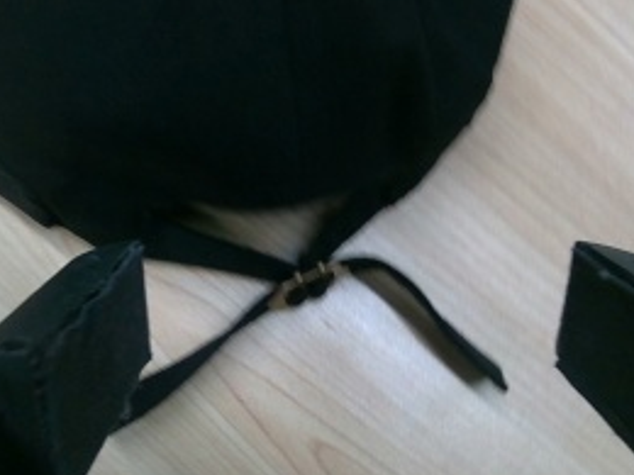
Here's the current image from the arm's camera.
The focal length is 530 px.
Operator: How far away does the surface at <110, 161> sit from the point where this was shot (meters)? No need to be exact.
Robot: 0.14 meters
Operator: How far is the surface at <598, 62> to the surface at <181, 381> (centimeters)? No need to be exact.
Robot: 22 centimeters
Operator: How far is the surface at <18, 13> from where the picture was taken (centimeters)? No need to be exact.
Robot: 12 centimeters
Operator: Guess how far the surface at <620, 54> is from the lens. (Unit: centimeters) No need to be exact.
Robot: 23 centimeters
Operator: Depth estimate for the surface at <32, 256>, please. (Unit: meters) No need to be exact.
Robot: 0.18 meters
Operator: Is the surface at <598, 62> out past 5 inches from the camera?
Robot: yes
